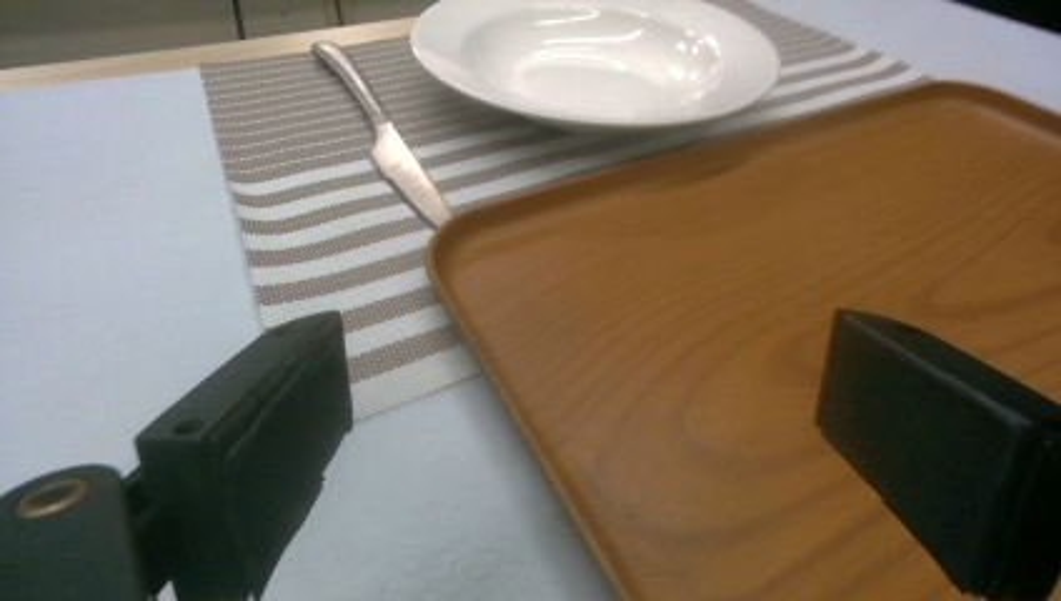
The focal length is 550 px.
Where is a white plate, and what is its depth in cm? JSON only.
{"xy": [594, 63], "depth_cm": 35.5}
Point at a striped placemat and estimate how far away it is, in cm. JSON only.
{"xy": [336, 236], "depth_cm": 23.3}
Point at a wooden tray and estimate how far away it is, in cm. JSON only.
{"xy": [646, 284], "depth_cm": 21.8}
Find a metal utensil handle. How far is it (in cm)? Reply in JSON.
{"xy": [329, 53], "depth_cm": 35.0}
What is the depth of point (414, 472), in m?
0.16
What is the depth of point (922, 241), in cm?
24.7
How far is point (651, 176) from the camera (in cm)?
26.8
